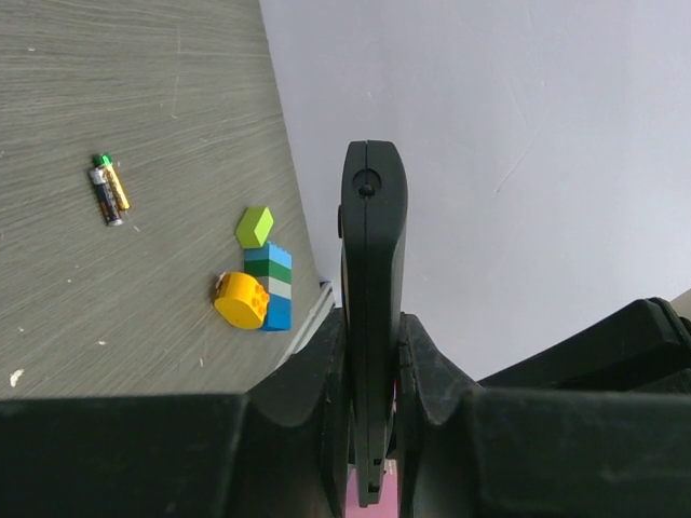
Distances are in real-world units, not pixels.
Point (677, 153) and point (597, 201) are 0.126m apart.
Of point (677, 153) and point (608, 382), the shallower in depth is point (608, 382).
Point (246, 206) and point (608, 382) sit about 0.466m from each other.
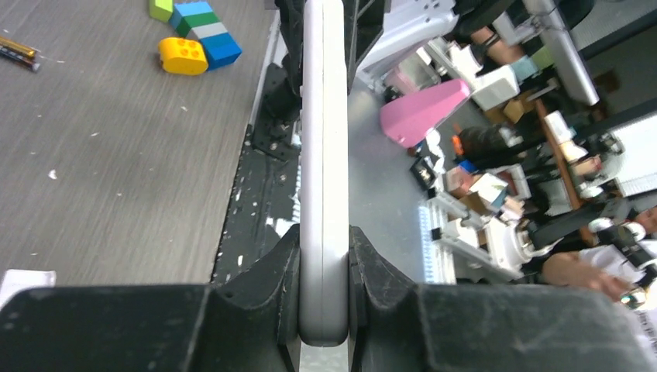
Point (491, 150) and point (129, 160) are 3.263m apart.
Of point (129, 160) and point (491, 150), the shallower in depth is point (129, 160).
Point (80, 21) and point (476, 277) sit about 0.981m from each other.
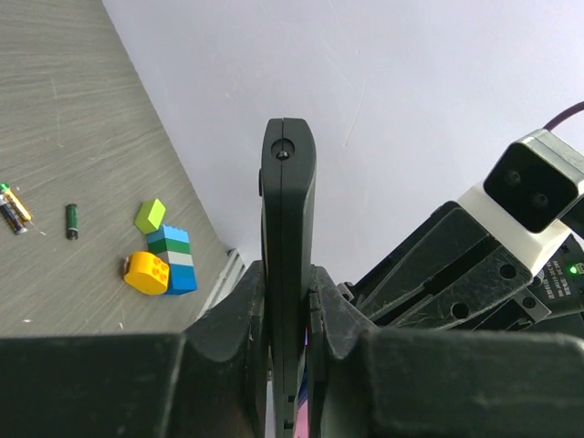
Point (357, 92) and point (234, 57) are 0.234m apart.
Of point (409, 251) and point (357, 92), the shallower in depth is point (409, 251).
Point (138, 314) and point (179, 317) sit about 0.093m from each other.
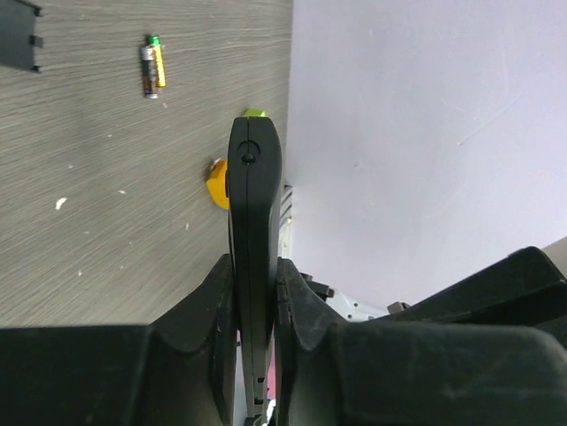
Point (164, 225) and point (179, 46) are 0.180m apart.
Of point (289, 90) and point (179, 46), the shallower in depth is point (179, 46).
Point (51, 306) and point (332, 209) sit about 0.609m from each other.
